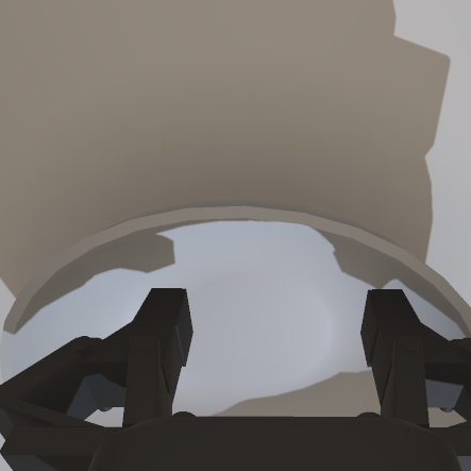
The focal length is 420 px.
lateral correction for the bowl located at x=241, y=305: left
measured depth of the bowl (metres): 0.15
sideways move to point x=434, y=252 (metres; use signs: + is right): 0.05
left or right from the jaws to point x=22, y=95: left
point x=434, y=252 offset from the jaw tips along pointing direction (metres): 0.02
